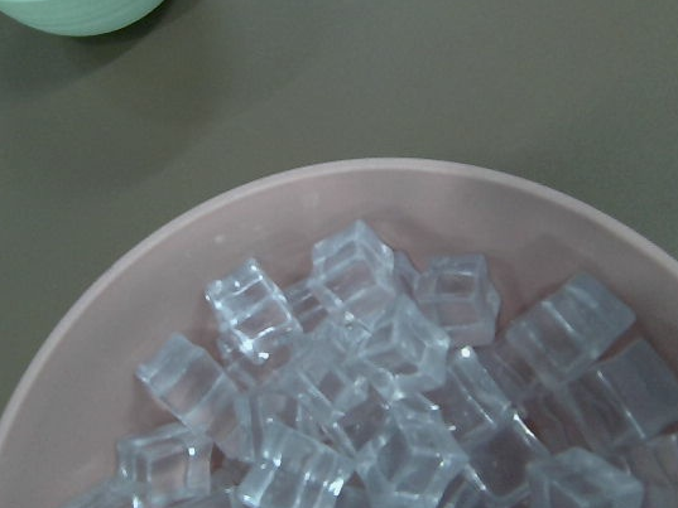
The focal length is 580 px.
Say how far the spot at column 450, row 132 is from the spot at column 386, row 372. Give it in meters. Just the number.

0.143

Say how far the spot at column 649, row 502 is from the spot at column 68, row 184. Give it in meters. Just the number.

0.282

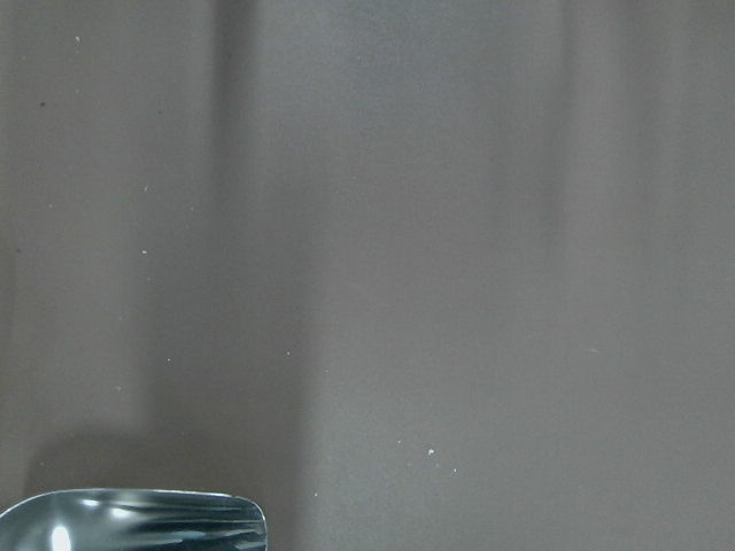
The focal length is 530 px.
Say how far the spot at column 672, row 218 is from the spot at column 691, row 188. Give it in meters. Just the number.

0.020

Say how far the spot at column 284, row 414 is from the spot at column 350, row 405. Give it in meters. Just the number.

0.039

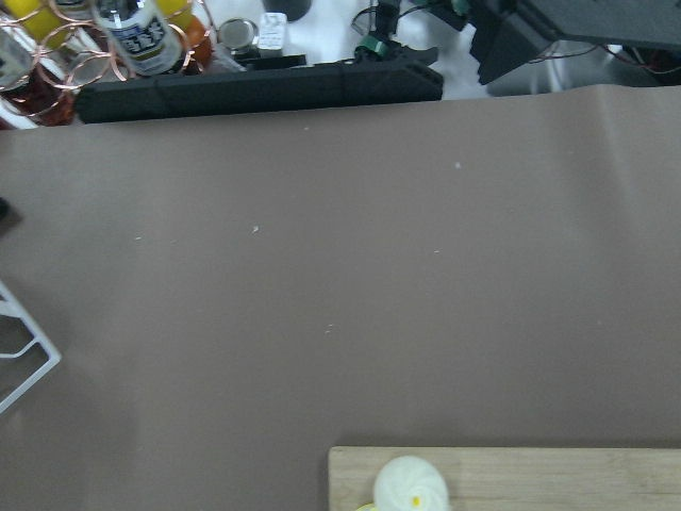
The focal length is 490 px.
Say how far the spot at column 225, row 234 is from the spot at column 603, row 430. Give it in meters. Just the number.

0.386

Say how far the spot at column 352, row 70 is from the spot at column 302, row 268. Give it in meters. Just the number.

0.202

